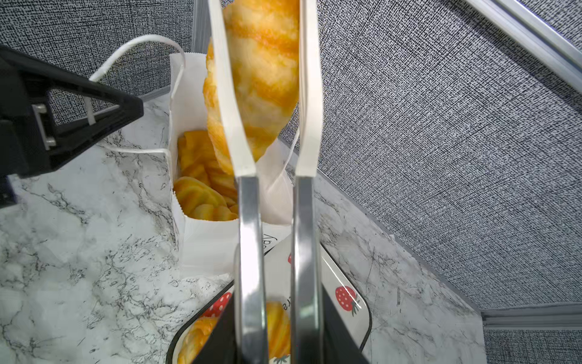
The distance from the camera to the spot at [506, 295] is 550 mm.
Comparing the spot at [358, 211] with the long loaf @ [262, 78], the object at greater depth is the spot at [358, 211].
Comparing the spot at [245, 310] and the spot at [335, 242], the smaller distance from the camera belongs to the spot at [245, 310].
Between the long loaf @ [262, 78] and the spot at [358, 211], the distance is 598 mm.
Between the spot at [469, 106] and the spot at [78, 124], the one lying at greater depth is the spot at [469, 106].
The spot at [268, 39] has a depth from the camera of 100 mm.
